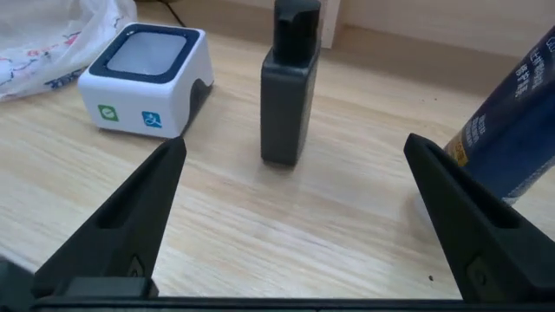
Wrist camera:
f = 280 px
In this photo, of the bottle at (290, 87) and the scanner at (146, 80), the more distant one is the scanner.
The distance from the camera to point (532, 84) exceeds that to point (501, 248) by 3 inches.
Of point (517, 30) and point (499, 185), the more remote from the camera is point (517, 30).
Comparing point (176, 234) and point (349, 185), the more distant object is point (349, 185).
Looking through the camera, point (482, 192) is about 3 inches away.
